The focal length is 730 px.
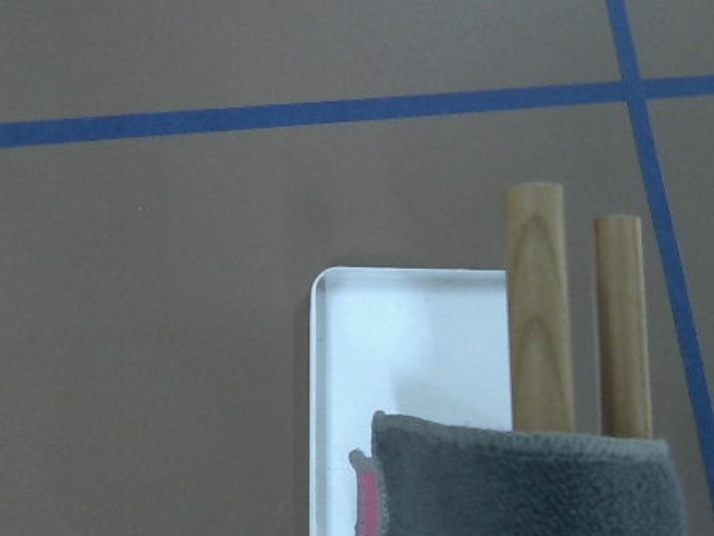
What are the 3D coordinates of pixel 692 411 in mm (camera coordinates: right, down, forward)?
(151, 65, 330)

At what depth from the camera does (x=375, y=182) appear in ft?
1.04

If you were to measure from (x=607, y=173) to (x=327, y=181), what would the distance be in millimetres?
132

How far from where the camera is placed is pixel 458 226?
322 millimetres

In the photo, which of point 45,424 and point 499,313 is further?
point 499,313

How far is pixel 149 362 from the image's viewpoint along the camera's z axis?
28.4cm

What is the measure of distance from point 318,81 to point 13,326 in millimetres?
158

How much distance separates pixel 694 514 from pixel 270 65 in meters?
0.27

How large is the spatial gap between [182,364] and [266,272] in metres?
0.05

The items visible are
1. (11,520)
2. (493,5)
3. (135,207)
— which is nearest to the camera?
(11,520)

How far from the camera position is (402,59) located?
330 mm

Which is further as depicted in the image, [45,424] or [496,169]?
[496,169]

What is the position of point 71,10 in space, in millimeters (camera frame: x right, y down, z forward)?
(-117, -105, 302)

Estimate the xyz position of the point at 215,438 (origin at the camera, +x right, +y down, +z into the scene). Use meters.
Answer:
(-0.055, 0.066, 0.285)

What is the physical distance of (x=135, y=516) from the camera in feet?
0.90

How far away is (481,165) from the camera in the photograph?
329 millimetres

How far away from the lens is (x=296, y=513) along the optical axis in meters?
0.29

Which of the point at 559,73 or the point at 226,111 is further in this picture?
the point at 559,73

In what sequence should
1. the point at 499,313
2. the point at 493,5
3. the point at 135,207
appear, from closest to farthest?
the point at 135,207, the point at 499,313, the point at 493,5

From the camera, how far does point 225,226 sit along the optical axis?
0.30 meters

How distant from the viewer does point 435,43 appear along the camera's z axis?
1.098 feet

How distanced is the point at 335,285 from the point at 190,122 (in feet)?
0.29

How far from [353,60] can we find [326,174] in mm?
54
